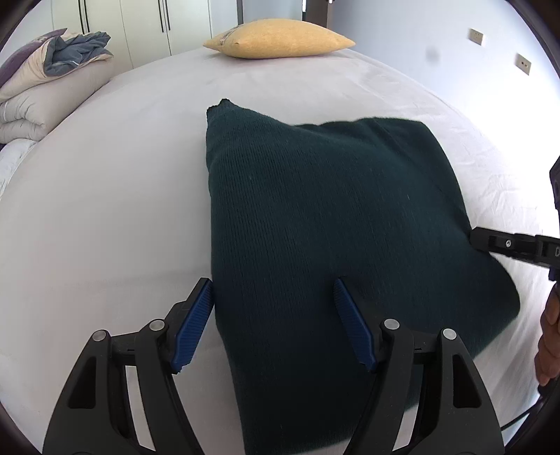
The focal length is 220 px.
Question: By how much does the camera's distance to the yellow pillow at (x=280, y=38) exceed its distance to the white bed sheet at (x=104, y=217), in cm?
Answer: 25.0 centimetres

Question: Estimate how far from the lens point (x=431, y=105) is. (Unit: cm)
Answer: 36.0 centimetres

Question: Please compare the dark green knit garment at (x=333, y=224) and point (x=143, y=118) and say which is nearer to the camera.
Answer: the dark green knit garment at (x=333, y=224)

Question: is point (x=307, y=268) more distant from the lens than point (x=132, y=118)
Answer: no

